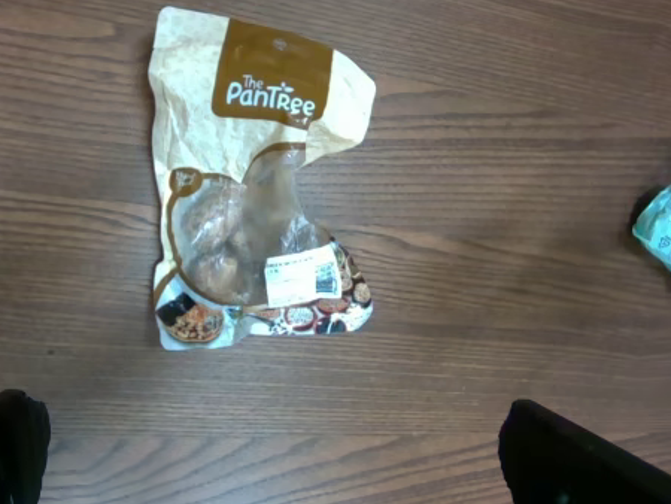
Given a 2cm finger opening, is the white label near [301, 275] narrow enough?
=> no
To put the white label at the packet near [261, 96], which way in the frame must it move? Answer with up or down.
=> up
